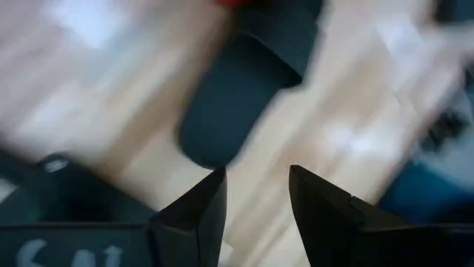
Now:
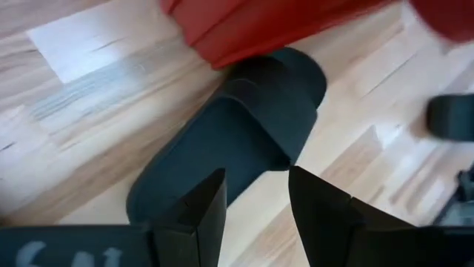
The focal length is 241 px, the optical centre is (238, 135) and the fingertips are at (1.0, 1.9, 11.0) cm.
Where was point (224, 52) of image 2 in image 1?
out of view
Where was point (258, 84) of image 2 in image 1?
[269, 16]
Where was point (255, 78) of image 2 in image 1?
[265, 9]
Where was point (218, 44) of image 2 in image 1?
out of view
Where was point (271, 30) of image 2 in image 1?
out of view
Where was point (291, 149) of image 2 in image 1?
[300, 66]
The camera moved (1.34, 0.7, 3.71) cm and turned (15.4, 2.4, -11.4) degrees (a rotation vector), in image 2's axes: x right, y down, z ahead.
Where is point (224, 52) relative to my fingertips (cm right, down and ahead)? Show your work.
Match in image 1: out of view, so can't triangulate
Depth by eye ≈ 20.9 cm
Right of the camera = (x - centre x) · depth / focal length = (224 - 238) · 20.9 / 241 = -1.2 cm
Down from the camera = (y - centre y) · depth / focal length = (52 - 135) · 20.9 / 241 = -7.2 cm
From the fingertips = (right, down, depth) - fingertips = (-1.2, -7.2, 20.9) - (1.0, 1.9, 11.0) = (-2.2, -9.1, 9.9) cm
Between the fingers? no
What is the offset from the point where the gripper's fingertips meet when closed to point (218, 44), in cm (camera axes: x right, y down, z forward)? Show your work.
Match in image 1: out of view, so can't triangulate
Depth by eye ≈ 20.5 cm
Right of the camera = (x - centre x) · depth / focal length = (218 - 238) · 20.5 / 241 = -1.7 cm
Down from the camera = (y - centre y) · depth / focal length = (44 - 135) · 20.5 / 241 = -7.7 cm
From the fingertips = (right, down, depth) - fingertips = (-1.7, -7.7, 20.5) - (1.0, 1.9, 11.0) = (-2.7, -9.6, 9.5) cm
Between the fingers? no
